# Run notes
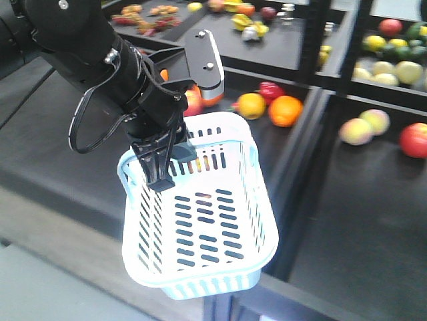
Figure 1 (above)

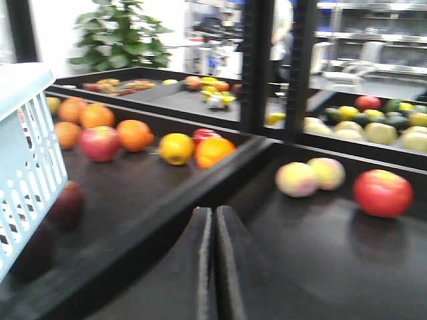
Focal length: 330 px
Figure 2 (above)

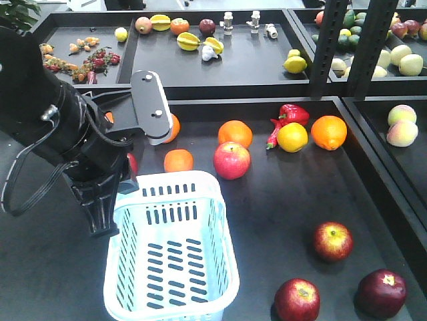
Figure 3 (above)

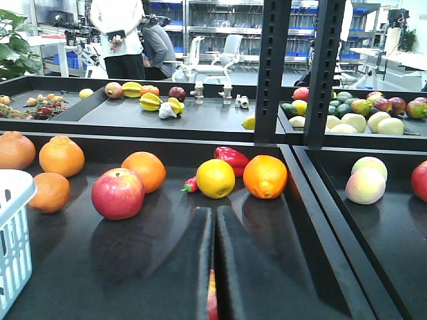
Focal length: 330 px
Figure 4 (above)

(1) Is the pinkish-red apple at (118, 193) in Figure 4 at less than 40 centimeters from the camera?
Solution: no
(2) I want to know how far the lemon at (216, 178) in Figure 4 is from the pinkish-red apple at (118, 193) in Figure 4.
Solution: Just about 19.7 centimeters.
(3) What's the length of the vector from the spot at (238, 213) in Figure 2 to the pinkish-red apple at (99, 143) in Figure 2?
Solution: The distance is about 40.5 centimeters.
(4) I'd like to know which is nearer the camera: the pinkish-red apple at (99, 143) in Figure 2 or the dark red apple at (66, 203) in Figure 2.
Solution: The dark red apple is nearer.
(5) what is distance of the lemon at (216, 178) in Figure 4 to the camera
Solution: Somewhere near 67.6 centimeters.
